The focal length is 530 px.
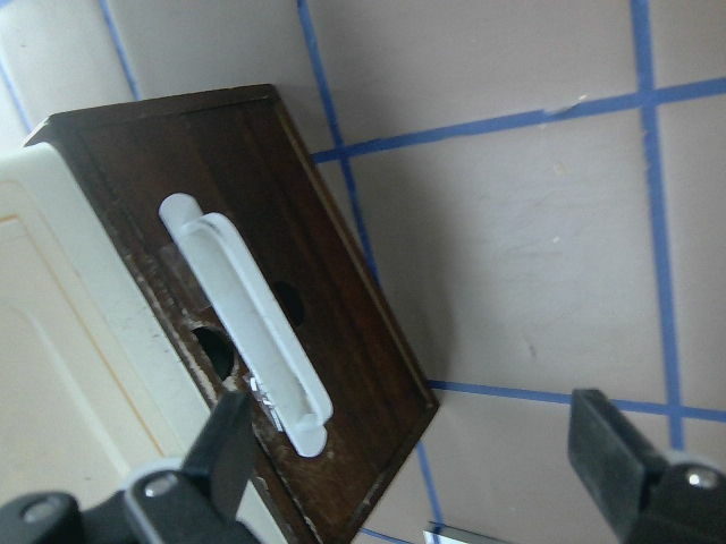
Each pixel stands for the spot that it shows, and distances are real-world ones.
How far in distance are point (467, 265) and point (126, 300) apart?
0.262 meters

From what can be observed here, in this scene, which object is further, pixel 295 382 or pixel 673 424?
pixel 673 424

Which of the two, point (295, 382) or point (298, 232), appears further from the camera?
point (298, 232)

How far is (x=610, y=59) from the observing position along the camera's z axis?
33.4 centimetres

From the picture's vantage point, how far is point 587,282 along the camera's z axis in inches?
15.80

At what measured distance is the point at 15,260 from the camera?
278 mm

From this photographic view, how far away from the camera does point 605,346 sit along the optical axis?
0.415 metres

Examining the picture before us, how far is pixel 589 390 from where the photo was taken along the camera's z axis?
0.132 metres

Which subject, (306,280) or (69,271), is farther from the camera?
(306,280)

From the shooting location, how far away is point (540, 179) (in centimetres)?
38.7

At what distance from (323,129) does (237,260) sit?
0.576 feet

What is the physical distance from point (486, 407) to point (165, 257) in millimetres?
318

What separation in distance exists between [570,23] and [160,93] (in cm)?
39.9

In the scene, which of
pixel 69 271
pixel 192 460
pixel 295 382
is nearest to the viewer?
pixel 192 460

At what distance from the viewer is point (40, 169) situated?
301mm

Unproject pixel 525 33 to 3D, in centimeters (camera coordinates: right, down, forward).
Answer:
(10.2, -15.8, 35.3)

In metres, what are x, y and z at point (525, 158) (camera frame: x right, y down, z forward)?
(0.111, -0.081, 0.386)

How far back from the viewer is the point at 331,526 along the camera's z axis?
38.0 centimetres

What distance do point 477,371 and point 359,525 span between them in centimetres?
16.9

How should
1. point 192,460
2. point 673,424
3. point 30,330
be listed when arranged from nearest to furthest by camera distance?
point 192,460 < point 30,330 < point 673,424

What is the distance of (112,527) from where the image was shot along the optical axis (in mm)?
93

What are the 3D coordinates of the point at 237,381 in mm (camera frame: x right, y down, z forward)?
(-90, 74, 353)

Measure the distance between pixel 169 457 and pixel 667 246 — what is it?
1.145 ft
